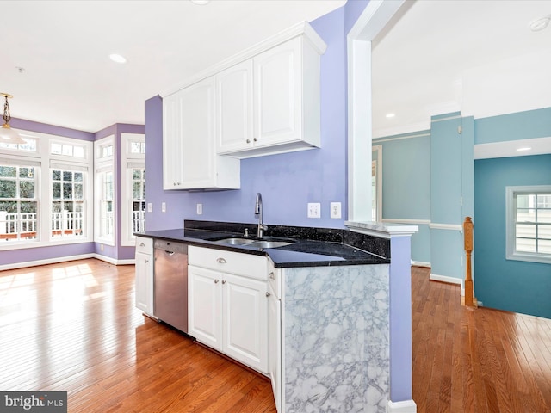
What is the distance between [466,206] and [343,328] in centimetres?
339

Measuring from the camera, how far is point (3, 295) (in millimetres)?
3654

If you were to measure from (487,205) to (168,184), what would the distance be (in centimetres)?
531

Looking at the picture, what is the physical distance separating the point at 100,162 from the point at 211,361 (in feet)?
18.0

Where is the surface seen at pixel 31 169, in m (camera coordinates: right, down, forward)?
(-4.73, -0.71, 5.31)

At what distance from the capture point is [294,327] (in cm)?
146

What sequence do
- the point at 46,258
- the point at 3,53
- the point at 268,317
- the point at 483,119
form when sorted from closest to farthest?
the point at 268,317 → the point at 3,53 → the point at 483,119 → the point at 46,258

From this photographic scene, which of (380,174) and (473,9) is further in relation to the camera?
(380,174)

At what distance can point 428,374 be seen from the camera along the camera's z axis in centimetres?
196

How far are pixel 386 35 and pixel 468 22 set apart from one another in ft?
2.22

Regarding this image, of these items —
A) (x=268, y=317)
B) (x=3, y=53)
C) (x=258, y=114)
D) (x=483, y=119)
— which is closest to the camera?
(x=268, y=317)

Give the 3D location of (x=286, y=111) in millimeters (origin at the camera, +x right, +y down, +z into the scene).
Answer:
(82, -721, 2076)

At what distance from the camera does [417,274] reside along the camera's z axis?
188 inches

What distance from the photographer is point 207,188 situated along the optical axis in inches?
110

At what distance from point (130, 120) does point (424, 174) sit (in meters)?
5.72

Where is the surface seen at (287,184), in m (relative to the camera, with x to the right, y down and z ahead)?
(0.10, -0.20, 2.47)

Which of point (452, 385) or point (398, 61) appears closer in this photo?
point (452, 385)

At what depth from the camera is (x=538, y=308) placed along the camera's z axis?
4.41 m

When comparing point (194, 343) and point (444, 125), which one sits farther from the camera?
point (444, 125)

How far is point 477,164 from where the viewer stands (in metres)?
4.91

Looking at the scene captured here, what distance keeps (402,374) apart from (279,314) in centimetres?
77

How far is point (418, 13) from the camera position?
7.57 ft

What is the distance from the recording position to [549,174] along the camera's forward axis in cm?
434
